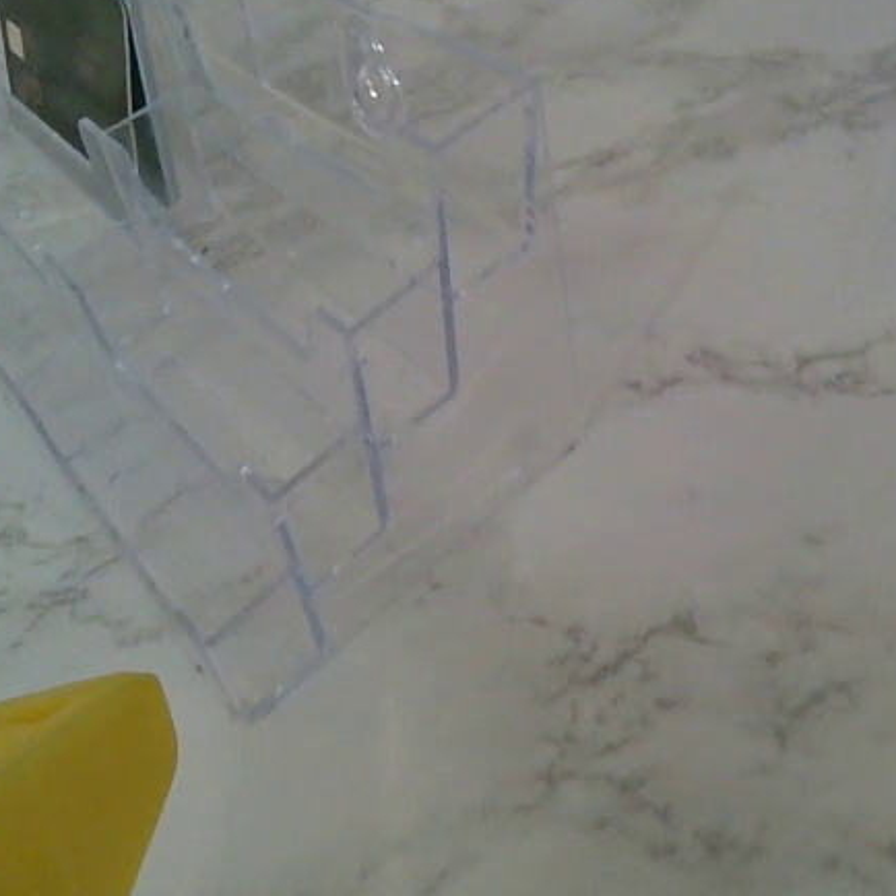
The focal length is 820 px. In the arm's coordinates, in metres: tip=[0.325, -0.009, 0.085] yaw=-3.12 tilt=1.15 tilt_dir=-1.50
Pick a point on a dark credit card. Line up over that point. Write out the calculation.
Dark credit card: at (60, 54)
Spot straight below the gripper: (612, 864)
Offset right in the picture ~ -0.132 m
Offset up in the picture ~ 0.169 m
Picture right, in the arm's axes = (cos(yaw), sin(yaw)) = (cos(-3.12), sin(-3.12)) = (-1.000, -0.022)
Picture up, in the arm's axes = (-sin(yaw), cos(yaw)) = (0.022, -1.000)
Move = offset right * picture right + offset up * picture up = -0.132 * (-1.000, -0.022) + 0.169 * (0.022, -1.000) = (0.136, -0.166) m
New position = tip + move = (0.325, -0.009) + (0.136, -0.166) = (0.461, -0.175) m
Length of the move = sqrt(0.136**2 + (-0.166)**2) = 0.215 m
Lined up already (within 0.02 m)? 0.215 >= 0.02, so no
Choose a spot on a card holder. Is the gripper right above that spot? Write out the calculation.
Card holder: at (352, 298)
Spot straight below the gripper: (612, 864)
Offset right in the picture ~ -0.076 m
Offset up in the picture ~ 0.155 m
Picture right, in the arm's axes = (cos(yaw), sin(yaw)) = (cos(-3.12), sin(-3.12)) = (-1.000, -0.022)
Picture up, in the arm's axes = (-sin(yaw), cos(yaw)) = (0.022, -1.000)
Move = offset right * picture right + offset up * picture up = -0.076 * (-1.000, -0.022) + 0.155 * (0.022, -1.000) = (0.079, -0.153) m
New position = tip + move = (0.325, -0.009) + (0.079, -0.153) = (0.404, -0.162) m
Length of the move = sqrt(0.079**2 + (-0.153)**2) = 0.172 m
Lined up (within 0.02 m)? 0.172 >= 0.02, so no
